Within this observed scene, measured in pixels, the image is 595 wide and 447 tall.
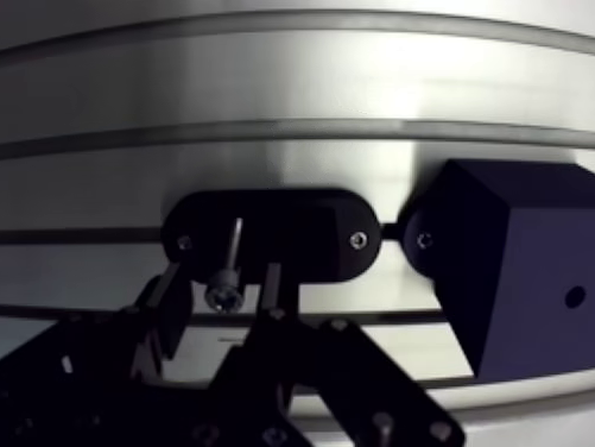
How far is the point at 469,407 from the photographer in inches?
10.36

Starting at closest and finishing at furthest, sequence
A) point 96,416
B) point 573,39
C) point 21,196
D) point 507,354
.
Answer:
point 96,416, point 507,354, point 573,39, point 21,196

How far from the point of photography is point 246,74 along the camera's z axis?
19.4 cm

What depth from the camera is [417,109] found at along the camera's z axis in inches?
7.78

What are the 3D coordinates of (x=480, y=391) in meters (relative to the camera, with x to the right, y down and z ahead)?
(0.116, 0.106, 0.258)

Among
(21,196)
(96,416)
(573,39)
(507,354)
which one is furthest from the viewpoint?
(21,196)

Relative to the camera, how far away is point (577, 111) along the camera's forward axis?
194 millimetres

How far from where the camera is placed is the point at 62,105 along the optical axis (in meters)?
0.198

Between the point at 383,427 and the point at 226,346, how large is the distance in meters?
0.168

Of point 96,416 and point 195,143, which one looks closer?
point 96,416

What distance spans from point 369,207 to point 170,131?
10.1cm

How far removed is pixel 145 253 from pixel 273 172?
0.259 feet

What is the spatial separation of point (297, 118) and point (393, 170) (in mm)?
51

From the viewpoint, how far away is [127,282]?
0.759ft

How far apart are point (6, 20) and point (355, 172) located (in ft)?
0.641

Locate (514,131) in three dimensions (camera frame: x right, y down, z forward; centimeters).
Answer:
(10.7, -4.6, 20.5)

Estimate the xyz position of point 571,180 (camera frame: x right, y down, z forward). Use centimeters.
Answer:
(12.0, -2.0, 17.4)

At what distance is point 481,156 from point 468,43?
55 mm

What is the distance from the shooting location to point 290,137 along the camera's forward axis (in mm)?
208

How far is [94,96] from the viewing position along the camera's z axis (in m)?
0.197

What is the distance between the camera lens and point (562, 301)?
0.153 m

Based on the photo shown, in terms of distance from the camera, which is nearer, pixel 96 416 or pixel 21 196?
pixel 96 416

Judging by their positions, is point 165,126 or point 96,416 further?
point 165,126
